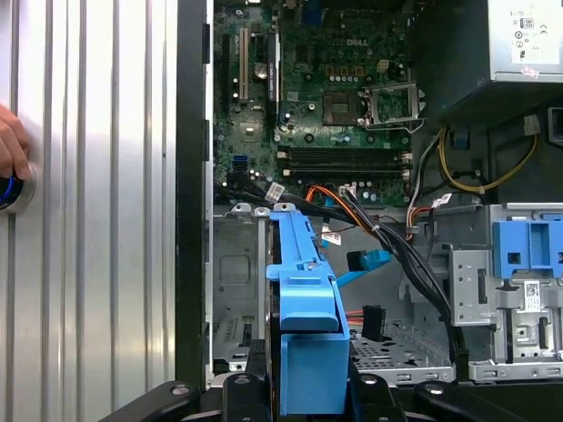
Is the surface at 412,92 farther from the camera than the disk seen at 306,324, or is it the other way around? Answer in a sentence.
The surface at 412,92 is deeper.
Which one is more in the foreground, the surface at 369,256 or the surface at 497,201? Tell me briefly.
the surface at 369,256
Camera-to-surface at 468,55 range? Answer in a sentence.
It's about 34 cm away.
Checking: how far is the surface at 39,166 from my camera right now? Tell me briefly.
Roughly 43 cm.
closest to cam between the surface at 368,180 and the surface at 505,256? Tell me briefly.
the surface at 505,256
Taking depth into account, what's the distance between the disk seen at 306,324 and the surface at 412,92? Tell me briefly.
Around 39 cm.
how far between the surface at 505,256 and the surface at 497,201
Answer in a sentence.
I get 19 cm.
